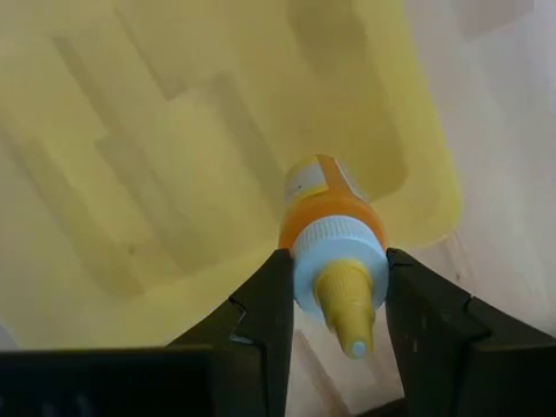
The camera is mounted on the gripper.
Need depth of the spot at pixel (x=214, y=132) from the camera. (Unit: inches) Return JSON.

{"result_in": 9.6}

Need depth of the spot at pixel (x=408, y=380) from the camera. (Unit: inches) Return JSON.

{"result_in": 3.6}

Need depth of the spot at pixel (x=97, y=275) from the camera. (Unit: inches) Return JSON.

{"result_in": 11.1}

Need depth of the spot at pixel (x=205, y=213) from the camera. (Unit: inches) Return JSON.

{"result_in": 10.2}

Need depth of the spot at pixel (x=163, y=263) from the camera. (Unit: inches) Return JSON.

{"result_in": 10.8}

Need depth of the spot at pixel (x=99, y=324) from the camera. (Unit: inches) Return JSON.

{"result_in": 11.6}

